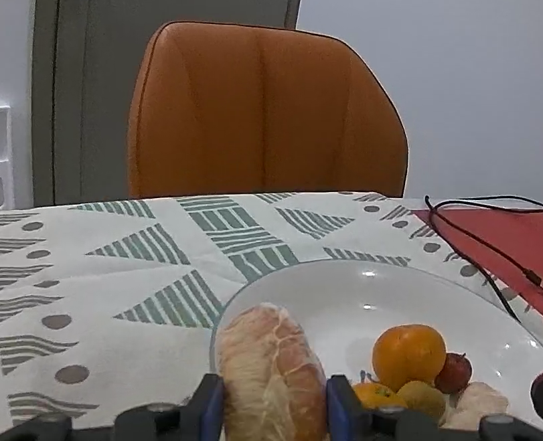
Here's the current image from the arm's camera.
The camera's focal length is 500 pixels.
* **the small red fruit @ (453,372) camera distance:** 27 centimetres.
* **point-to-point distance point (368,154)–point (306,280):** 54 centimetres.
* **white plate position in the image:** (350,290)
* **depth reading for point (134,6):** 145 centimetres.
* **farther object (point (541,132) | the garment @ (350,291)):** Not visible.
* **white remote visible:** NO.
